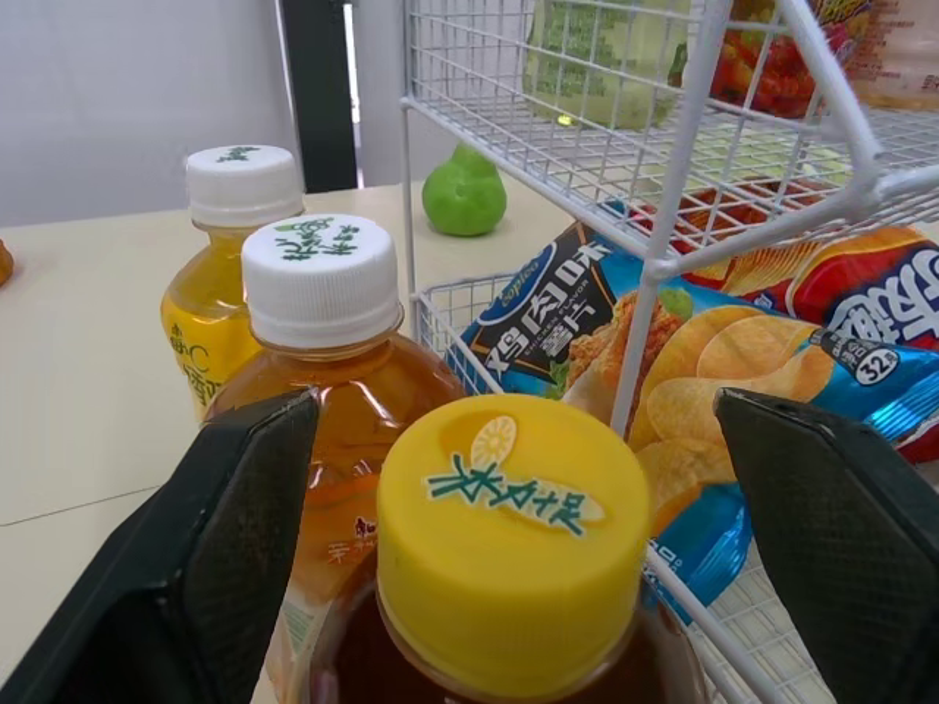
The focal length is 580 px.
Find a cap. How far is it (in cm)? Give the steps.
Location: (517, 505)
Edge pixels: (379, 546), (644, 546)
Size in the image = 644 − 379 = 265 px
True size ≈ 3.1 cm
Depth = focal length × true size / size in the image = 580 × 3.1 / 265 = 6.8 cm
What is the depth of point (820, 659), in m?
0.07
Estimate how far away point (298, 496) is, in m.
0.09
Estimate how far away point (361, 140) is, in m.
0.73
